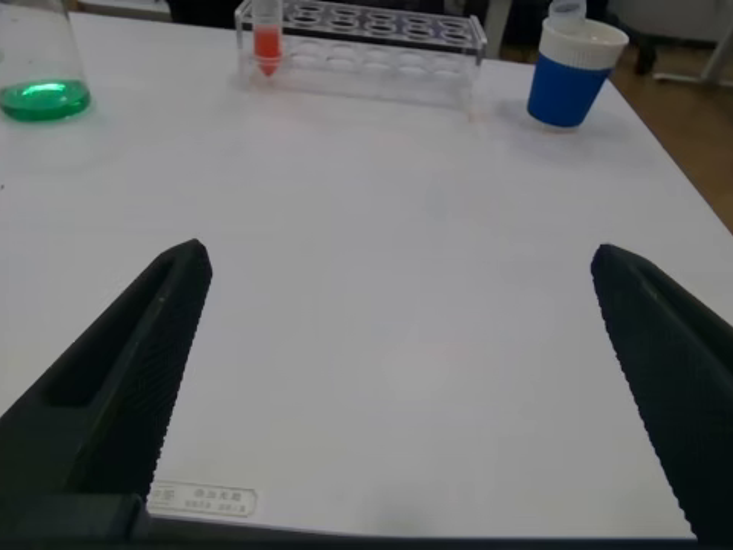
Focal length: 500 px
Point (646, 475) sits 24 centimeters from the camera.
The camera is separated from point (216, 352) by 27 centimeters.
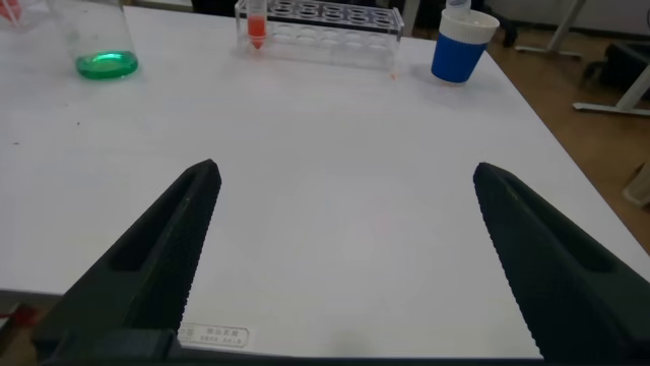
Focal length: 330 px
Point (71, 269) sits 23 centimeters from the camera.
The camera is separated from point (298, 288) by 24 centimeters.
